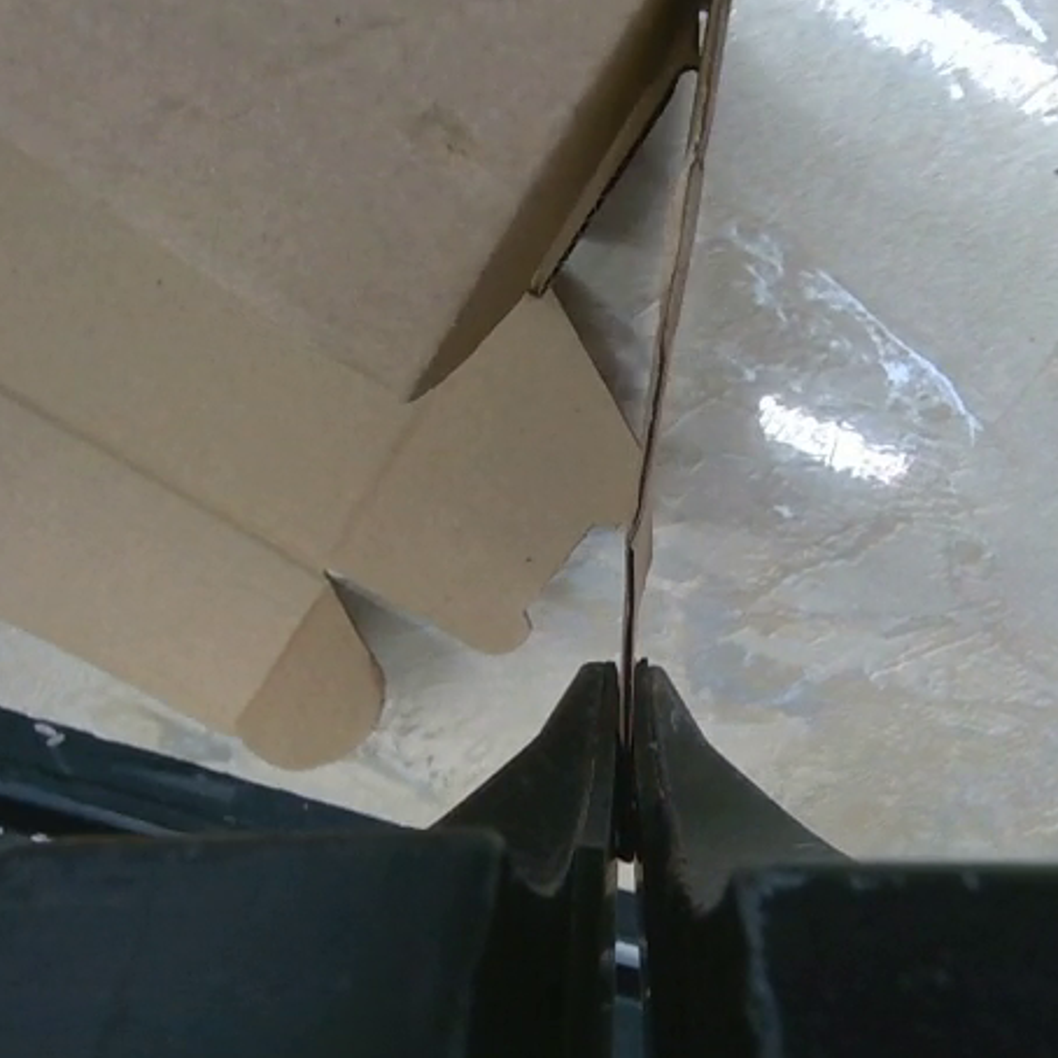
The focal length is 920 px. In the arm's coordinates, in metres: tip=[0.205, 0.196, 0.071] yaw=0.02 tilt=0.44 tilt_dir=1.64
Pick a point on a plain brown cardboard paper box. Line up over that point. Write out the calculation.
Plain brown cardboard paper box: at (120, 457)
Where the gripper would land: (634, 529)
Error right in the picture ≈ -0.113 m
Error up in the picture ≈ 0.016 m
Picture right, in the arm's axes = (cos(yaw), sin(yaw)) = (cos(0.02), sin(0.02)) = (1.000, 0.020)
Picture up, in the arm's axes = (-sin(yaw), cos(yaw)) = (-0.020, 1.000)
Move = error right × picture right + error up × picture up = -0.113 × (1.000, 0.020) + 0.016 × (-0.020, 1.000) = (-0.113, 0.014) m
Goal = tip + move = (0.205, 0.196) + (-0.113, 0.014) = (0.092, 0.210) m
Length of the move = √((-0.113)² + 0.014²) = 0.114 m
Lined up already (within 0.02 m)? 0.114 ≥ 0.02, so no
